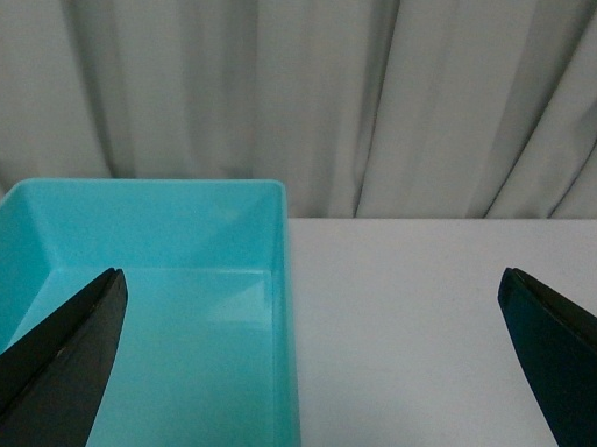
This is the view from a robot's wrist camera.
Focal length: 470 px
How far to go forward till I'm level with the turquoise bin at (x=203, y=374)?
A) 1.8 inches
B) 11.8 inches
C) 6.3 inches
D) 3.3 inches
C)
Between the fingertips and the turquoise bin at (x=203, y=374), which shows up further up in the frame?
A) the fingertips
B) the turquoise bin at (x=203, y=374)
A)
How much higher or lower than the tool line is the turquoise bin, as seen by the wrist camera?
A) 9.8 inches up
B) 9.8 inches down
B)
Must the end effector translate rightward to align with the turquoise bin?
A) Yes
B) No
B)
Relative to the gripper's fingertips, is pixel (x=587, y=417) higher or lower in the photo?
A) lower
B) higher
A)
